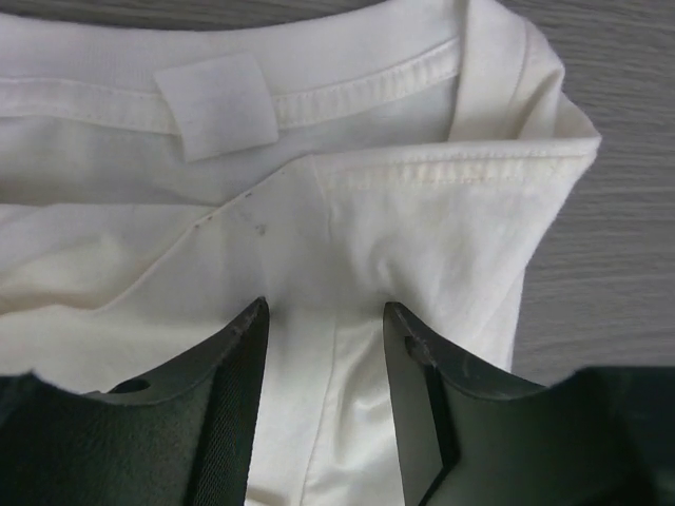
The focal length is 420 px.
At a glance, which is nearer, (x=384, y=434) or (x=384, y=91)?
(x=384, y=91)

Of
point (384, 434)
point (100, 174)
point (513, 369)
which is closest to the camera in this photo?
point (100, 174)

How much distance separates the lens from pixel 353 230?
143 mm

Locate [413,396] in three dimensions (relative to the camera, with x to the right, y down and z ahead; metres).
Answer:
(0.018, 0.033, 0.097)

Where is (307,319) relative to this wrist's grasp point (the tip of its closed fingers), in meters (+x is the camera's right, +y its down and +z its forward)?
(-0.008, 0.006, 0.007)

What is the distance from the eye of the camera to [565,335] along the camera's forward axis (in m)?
0.201

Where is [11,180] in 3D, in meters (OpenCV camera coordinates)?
(-0.097, -0.022, 0.121)

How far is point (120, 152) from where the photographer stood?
12.5 cm

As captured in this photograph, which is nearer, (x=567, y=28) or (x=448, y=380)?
(x=448, y=380)

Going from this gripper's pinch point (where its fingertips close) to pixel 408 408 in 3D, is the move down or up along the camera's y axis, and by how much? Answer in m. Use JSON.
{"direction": "down", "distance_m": 0.020}

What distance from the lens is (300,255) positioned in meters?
0.147

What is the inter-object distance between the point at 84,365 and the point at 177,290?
0.043 metres

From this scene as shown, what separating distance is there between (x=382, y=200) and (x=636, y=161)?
123mm

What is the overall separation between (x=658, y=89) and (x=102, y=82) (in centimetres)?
20.6

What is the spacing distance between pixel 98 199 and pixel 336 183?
7.6cm

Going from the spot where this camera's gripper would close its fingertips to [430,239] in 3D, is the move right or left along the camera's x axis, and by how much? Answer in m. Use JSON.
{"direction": "right", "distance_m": 0.034}

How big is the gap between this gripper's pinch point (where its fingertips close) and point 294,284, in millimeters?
15

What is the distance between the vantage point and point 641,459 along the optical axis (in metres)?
0.032

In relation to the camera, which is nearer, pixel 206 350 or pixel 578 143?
pixel 206 350

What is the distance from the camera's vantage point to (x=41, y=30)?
0.109 metres

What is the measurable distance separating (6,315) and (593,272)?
235 mm

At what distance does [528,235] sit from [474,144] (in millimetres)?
36

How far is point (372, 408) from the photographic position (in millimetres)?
173

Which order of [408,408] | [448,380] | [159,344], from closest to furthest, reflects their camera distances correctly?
[448,380]
[408,408]
[159,344]

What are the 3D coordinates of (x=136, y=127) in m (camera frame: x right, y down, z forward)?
(-0.060, -0.038, 0.123)

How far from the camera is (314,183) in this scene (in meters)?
0.141

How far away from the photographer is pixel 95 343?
5.62 inches
